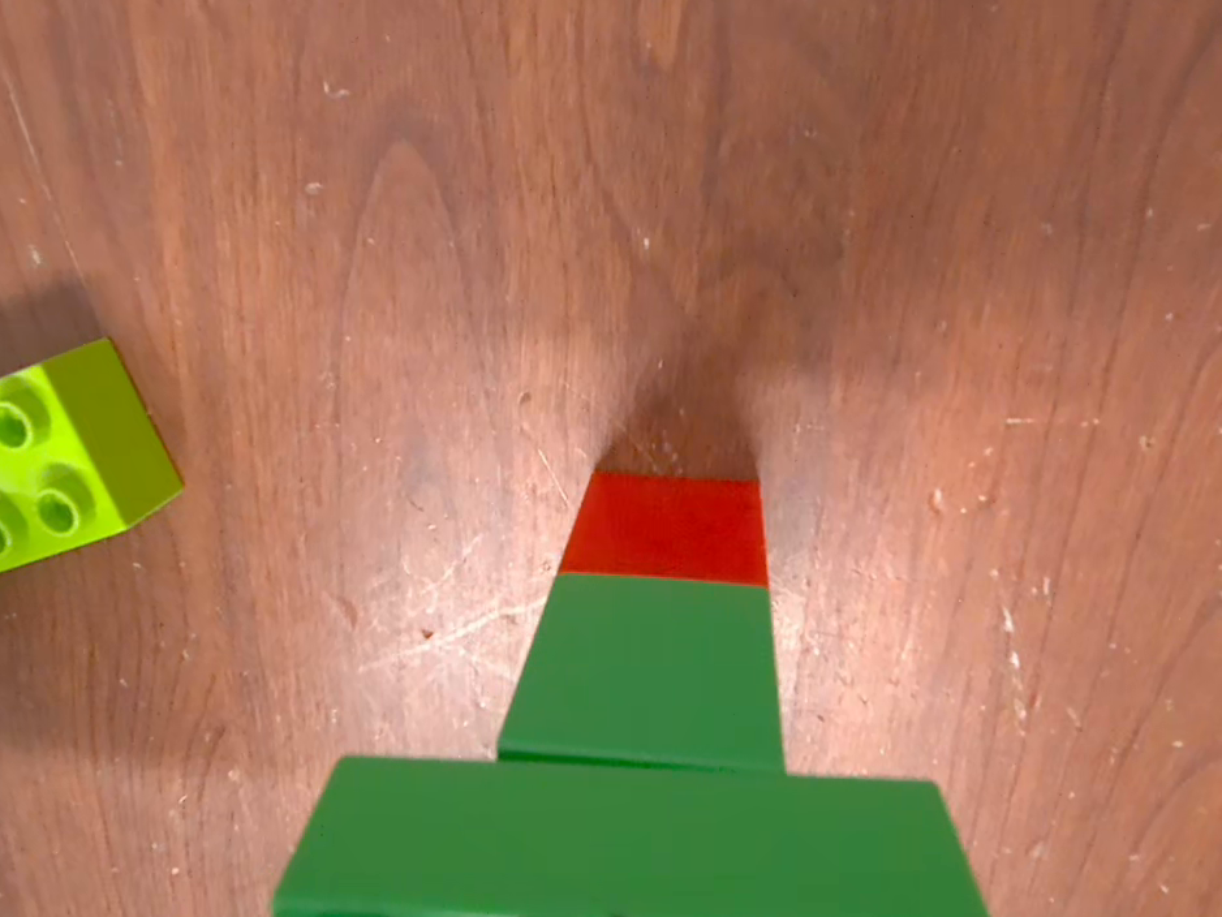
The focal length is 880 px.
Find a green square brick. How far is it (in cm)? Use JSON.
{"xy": [650, 668], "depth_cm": 11.3}
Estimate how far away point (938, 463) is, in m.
0.16
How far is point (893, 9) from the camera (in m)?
0.14
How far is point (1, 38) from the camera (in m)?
0.15
